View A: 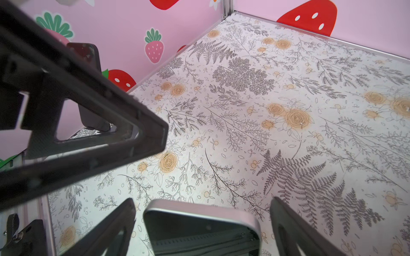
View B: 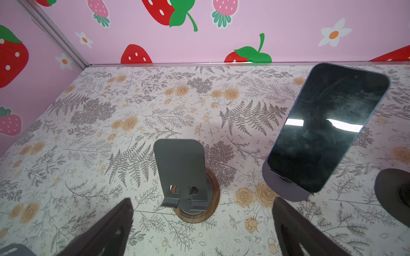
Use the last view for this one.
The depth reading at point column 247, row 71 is 0.426m.
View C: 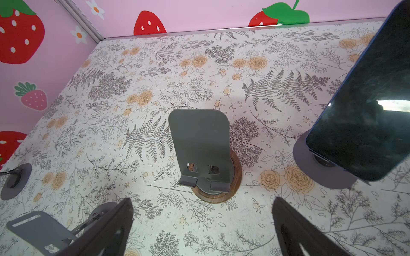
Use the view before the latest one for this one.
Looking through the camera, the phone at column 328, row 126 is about 0.175m away.
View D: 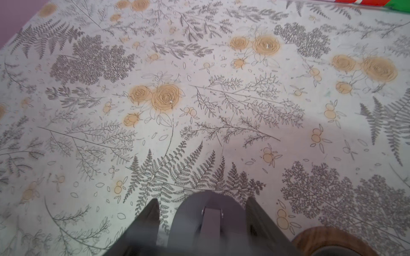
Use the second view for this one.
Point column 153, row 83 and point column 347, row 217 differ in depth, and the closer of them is point column 347, row 217.
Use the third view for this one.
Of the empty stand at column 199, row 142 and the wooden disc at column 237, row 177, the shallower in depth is the empty stand.
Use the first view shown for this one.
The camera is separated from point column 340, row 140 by 0.244m.
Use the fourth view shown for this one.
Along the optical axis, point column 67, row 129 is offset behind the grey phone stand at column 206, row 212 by 0.060m.
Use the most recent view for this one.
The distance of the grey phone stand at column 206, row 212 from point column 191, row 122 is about 0.098m.
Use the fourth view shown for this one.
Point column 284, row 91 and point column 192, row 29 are 0.182m apart.
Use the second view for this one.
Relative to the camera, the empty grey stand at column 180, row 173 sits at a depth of 0.196m.
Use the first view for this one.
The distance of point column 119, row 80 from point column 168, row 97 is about 0.194m.
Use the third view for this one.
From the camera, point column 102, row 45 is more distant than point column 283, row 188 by 0.365m.
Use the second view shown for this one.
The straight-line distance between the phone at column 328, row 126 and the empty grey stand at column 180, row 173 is 0.194m.
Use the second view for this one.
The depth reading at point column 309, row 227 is 0.067m.
